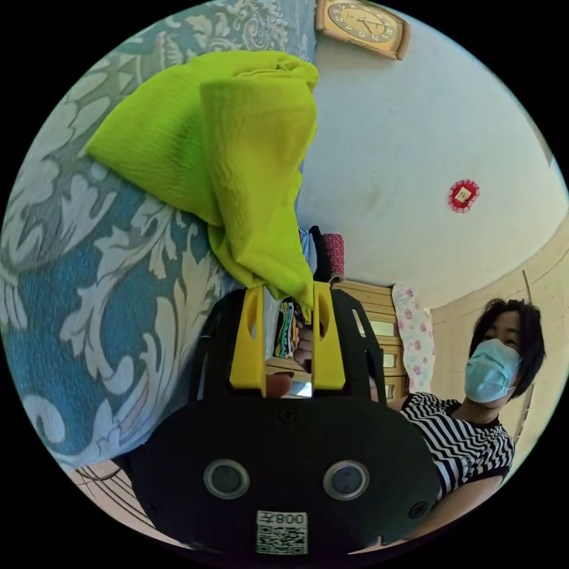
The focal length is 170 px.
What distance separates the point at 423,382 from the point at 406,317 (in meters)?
0.908

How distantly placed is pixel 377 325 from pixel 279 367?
4.148ft

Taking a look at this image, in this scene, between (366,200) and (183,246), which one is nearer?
(183,246)

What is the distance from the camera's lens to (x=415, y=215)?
92.6 centimetres

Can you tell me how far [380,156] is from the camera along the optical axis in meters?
0.637

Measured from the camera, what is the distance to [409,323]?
1787 millimetres

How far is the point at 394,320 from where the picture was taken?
6.069ft

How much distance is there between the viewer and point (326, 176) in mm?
825

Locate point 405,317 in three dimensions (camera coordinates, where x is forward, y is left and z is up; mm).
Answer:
(1815, -1511, -360)

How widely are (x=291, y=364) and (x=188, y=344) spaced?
171.3 centimetres

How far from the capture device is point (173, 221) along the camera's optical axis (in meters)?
0.066

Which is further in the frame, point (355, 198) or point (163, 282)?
point (355, 198)

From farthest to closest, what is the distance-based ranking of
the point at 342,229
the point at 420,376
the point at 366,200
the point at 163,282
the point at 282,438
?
the point at 420,376 → the point at 342,229 → the point at 366,200 → the point at 163,282 → the point at 282,438

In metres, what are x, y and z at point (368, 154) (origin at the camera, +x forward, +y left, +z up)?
(0.644, -0.422, 0.708)

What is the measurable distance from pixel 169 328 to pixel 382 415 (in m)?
0.102

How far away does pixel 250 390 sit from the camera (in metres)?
0.062

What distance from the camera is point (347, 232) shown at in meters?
1.242

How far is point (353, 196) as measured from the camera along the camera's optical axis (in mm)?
925

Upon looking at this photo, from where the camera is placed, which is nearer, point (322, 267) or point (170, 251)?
point (170, 251)

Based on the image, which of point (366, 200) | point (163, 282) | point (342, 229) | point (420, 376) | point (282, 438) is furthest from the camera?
point (420, 376)

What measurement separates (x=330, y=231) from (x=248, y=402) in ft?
4.463

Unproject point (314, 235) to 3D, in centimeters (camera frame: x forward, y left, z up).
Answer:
(111.5, -18.2, 37.2)

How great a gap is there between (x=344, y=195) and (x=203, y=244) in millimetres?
1093
